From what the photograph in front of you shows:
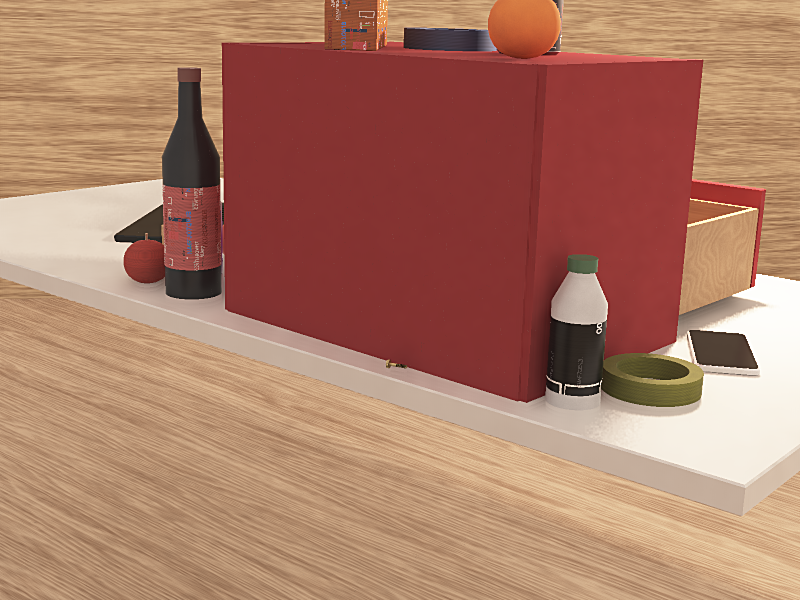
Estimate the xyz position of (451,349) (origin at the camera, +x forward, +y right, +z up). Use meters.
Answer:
(1.176, 0.055, -0.053)

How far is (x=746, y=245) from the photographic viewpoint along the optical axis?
1512 millimetres

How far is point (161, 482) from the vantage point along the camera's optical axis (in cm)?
242.6

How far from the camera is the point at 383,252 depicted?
1.22 meters

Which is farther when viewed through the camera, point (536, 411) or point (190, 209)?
point (190, 209)

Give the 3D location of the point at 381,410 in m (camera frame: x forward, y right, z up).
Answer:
(2.895, -0.049, -0.290)

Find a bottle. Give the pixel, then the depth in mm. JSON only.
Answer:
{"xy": [577, 338], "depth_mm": 1089}

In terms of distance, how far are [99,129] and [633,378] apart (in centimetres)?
298.1

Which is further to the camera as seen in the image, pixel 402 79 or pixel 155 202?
pixel 155 202

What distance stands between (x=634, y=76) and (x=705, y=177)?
3.15 m

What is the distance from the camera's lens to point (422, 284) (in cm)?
118.8

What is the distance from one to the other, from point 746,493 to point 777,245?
356.5cm

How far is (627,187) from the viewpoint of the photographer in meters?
1.19

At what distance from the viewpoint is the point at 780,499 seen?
2.43 metres

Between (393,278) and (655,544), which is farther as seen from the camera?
(655,544)

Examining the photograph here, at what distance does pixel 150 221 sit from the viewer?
6.305ft

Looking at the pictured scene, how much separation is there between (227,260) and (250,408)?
1.52m

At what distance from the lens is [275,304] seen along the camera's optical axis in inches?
53.48
